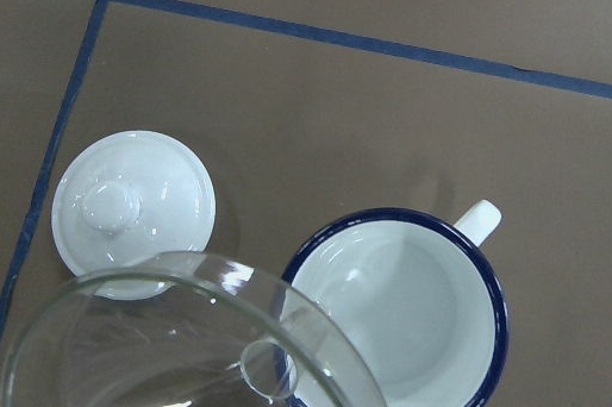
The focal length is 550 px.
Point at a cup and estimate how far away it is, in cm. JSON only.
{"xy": [404, 279], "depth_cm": 29.0}
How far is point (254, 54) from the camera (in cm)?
38.5
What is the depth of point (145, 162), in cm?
35.8
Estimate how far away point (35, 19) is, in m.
0.40
